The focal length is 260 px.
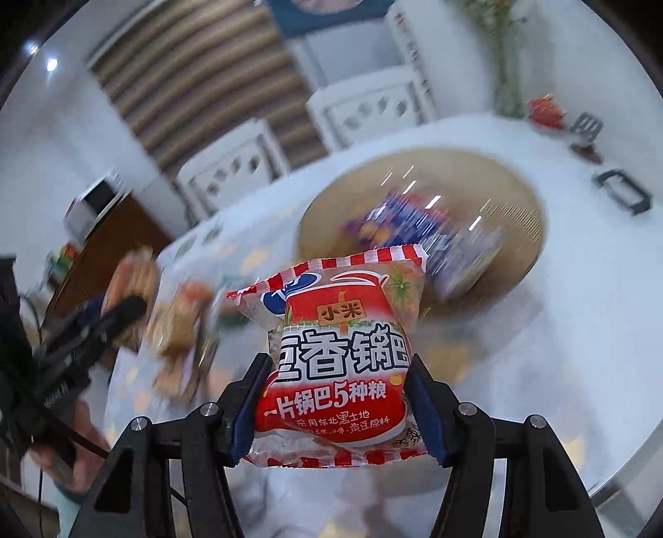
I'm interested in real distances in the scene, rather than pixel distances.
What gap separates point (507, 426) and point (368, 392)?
0.054 m

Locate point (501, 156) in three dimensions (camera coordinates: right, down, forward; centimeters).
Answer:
(33.0, -26.8, 36.5)

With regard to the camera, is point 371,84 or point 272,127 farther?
point 272,127

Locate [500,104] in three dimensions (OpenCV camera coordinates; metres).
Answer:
(0.469, -0.527, 0.444)

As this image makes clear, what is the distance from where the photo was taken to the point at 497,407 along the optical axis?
0.163 meters

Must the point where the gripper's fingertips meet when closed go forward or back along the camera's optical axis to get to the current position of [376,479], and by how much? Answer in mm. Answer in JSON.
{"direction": "forward", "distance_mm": 37}

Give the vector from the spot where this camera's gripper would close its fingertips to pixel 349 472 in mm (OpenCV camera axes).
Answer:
(14, 117, 49)

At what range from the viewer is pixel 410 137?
1.722 feet

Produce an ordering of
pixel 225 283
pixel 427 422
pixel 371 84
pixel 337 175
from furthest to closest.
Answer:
pixel 371 84, pixel 337 175, pixel 225 283, pixel 427 422

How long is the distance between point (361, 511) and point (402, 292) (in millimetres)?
184

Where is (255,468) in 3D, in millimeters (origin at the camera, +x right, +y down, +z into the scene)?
(-78, 178, 206)

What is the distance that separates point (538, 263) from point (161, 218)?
2.305 metres

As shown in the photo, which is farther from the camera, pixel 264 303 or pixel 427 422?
pixel 264 303

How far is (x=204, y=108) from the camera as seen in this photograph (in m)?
1.235

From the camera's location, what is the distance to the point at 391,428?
83 mm

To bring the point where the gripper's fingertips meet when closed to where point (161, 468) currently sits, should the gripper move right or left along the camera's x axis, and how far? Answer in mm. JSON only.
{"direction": "left", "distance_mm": 56}

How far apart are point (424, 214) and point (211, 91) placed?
178.6cm

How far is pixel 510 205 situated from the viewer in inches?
8.47

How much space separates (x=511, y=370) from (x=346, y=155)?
1.905 feet

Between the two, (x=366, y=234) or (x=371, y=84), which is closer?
(x=366, y=234)

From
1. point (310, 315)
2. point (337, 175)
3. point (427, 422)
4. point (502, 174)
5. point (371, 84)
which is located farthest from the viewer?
point (371, 84)

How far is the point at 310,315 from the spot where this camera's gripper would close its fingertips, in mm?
36

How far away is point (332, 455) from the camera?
8.5 centimetres

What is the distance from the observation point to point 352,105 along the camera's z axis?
0.621 metres

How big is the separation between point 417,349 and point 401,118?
0.753m

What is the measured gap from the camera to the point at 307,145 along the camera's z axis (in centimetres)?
160.1

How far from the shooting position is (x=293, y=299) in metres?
0.116
